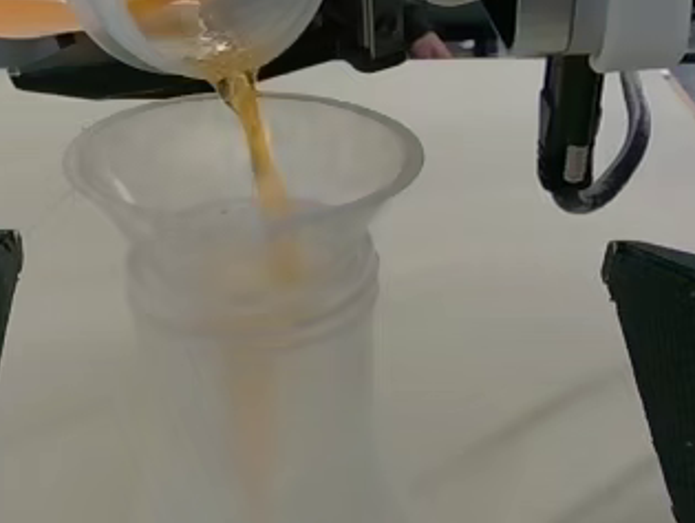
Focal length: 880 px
Tell me: point column 548, row 424 or point column 640, row 254, which is nearer the camera?
point column 640, row 254
need distance point column 640, row 254 to point column 296, row 40
In mm, please. Just the number.
93
What distance separates point column 504, row 3 from the camera, in mm? Just the number.
160
At what distance from the camera does point column 665, row 358 appear, in mm? Just the number.
94
What distance is point column 296, row 40 from the camera at, in mm? Just the number.
172
